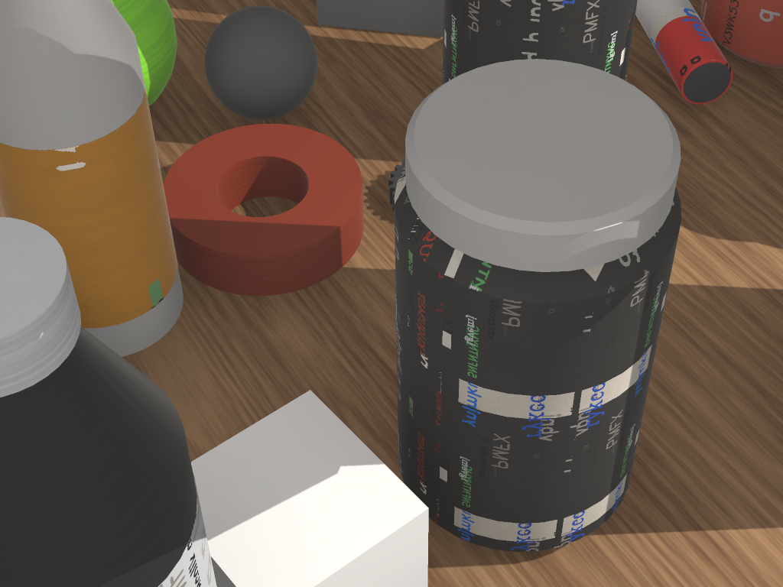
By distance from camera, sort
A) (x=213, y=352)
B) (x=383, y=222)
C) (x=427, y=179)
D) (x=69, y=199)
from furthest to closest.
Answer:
1. (x=383, y=222)
2. (x=213, y=352)
3. (x=69, y=199)
4. (x=427, y=179)

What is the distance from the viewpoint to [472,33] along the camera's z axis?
45.0 cm

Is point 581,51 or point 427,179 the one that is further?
point 581,51

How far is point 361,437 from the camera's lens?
39.6cm

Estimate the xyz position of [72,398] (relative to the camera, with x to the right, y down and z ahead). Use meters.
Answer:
(-0.055, 0.018, 0.223)

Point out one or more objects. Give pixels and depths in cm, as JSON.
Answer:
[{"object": "jar", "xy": [530, 296], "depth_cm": 28.9}]

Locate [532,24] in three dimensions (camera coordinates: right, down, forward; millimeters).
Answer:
(47, -90, 435)

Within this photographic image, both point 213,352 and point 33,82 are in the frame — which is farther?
point 213,352

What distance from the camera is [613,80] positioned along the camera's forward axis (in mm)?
313

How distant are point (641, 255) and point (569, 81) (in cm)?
4.8

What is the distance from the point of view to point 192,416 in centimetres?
40.3

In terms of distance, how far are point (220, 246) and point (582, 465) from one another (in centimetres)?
15.2

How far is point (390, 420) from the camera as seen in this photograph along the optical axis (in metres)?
0.401

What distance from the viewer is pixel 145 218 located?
15.43 inches

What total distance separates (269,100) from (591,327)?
0.221 meters

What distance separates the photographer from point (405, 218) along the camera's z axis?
307mm

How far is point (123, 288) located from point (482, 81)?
0.475 ft

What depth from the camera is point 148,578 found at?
24.4cm
